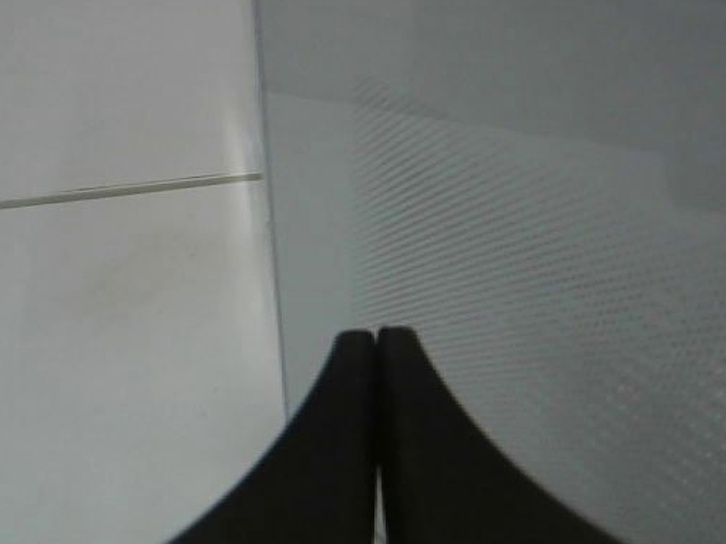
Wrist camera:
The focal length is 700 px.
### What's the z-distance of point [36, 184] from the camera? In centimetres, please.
52.2 centimeters

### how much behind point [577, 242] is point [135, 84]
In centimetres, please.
50.2 centimeters

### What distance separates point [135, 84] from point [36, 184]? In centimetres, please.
17.2 centimeters

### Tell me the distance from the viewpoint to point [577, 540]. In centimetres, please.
6.3 centimeters

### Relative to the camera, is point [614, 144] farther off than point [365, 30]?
no

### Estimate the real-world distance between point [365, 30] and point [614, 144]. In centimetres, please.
7.0 centimeters

